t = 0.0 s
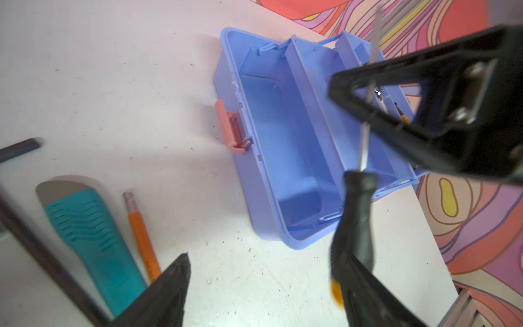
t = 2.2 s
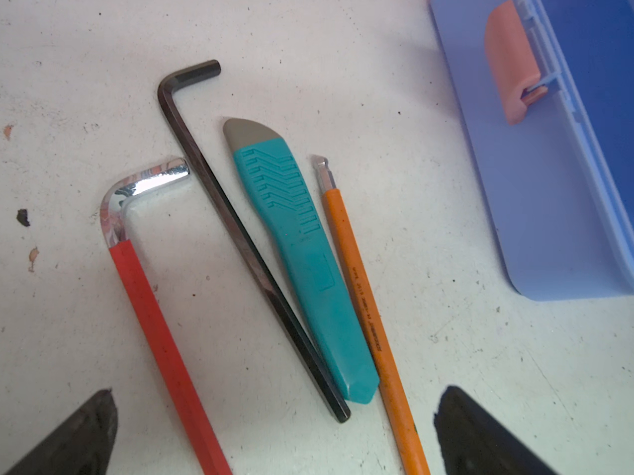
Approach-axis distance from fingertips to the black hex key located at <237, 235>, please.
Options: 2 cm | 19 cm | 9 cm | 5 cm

9 cm

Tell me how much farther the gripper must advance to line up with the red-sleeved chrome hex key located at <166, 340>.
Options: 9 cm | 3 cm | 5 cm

5 cm

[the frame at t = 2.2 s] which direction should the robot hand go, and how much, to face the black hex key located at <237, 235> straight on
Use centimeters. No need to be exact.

left by 2 cm; up by 0 cm

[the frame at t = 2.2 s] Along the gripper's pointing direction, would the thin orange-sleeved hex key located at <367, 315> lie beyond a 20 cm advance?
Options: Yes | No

No

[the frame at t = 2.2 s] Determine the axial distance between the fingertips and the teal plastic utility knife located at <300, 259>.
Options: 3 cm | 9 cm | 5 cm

9 cm

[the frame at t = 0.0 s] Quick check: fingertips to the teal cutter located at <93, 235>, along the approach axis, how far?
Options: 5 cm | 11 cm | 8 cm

5 cm

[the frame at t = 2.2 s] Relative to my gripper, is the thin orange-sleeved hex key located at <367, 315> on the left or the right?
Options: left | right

right

